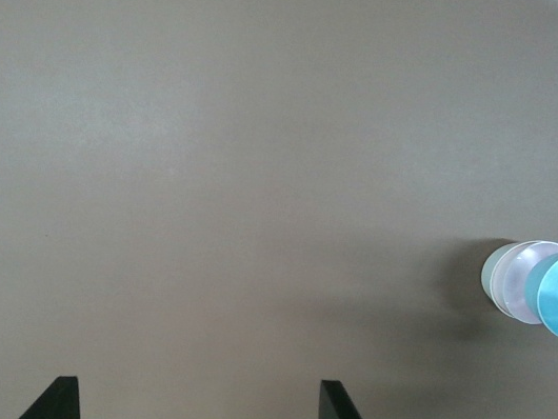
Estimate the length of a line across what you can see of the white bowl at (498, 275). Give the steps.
Actual size: about 9.3 cm
Opposite edges: (494, 301), (514, 242)
Size in the image = sqrt((514 - 494)^2 + (301 - 242)^2) = 62 px
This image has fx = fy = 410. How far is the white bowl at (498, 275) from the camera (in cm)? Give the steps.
Distance = focal length * actual size / size in the image = 410 * 9.3 / 62 = 61.5 cm
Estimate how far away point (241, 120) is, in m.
0.608
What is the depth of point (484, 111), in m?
0.593
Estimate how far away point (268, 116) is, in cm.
60.6
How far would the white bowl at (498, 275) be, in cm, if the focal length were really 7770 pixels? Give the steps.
Distance = focal length * actual size / size in the image = 7770 * 9.3 / 62 = 1165.5 cm
